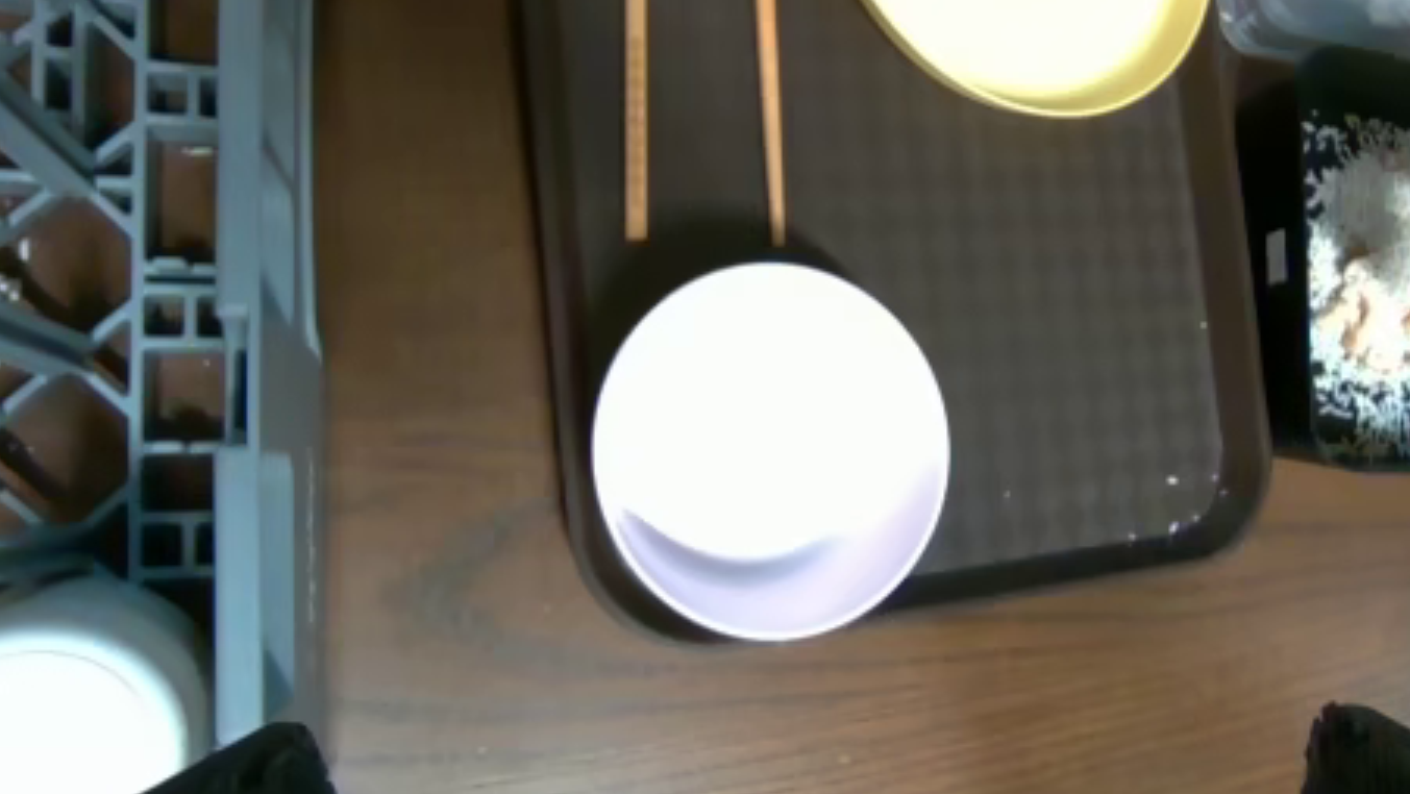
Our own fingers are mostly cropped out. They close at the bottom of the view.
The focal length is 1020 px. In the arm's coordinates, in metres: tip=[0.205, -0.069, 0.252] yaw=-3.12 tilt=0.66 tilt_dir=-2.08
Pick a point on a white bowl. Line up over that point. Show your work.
White bowl: pixel (770, 420)
Spot straight below the gripper: (506, 584)
Error right in the image ≈ 0.088 m
Error up in the image ≈ 0.058 m
Image right, in the arm's axes = (cos(yaw), sin(yaw)) = (cos(-3.12), sin(-3.12)) = (-1.000, -0.022)
Image up, in the arm's axes = (-sin(yaw), cos(yaw)) = (0.022, -1.000)
Move = error right × image right + error up × image up = 0.088 × (-1.000, -0.022) + 0.058 × (0.022, -1.000) = (-0.087, -0.060) m
New position = tip + move = (0.205, -0.069) + (-0.087, -0.060) = (0.118, -0.129) m
Distance to move = √((-0.087)² + (-0.060)²) = 0.106 m
Lined up to begin with (within 0.02 m)? 0.106 ≥ 0.02, so no
